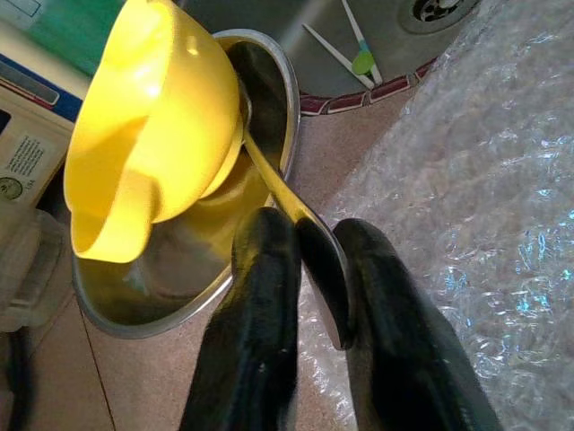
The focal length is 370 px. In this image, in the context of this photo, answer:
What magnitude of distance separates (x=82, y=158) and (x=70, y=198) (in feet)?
0.092

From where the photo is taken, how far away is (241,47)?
0.177m

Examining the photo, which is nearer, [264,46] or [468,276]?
[468,276]

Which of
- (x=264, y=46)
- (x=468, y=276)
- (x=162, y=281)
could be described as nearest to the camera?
(x=468, y=276)

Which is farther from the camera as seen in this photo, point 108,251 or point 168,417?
point 168,417

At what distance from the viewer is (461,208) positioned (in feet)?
0.353

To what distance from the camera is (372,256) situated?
7.5cm

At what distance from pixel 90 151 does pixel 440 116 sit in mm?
175

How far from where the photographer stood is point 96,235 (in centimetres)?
15.5

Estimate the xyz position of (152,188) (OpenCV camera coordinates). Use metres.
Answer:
(-0.054, -0.011, 0.141)

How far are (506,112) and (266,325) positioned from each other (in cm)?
9.8

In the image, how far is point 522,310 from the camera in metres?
0.091

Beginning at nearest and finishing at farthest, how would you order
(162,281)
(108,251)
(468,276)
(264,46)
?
(468,276) → (108,251) → (264,46) → (162,281)

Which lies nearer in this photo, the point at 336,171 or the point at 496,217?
the point at 496,217

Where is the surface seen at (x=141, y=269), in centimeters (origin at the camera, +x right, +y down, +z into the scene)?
(-8.0, 2.9, 19.2)

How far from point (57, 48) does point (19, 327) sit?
19.6cm

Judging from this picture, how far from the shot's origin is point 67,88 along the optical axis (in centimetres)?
26.1

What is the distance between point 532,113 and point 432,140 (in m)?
0.028

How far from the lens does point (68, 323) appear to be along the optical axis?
0.248 metres

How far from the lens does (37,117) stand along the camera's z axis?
0.846ft

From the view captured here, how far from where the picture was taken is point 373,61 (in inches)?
14.98

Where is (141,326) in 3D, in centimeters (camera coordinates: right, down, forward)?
(-6.8, 5.0, 16.3)

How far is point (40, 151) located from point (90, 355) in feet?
0.513
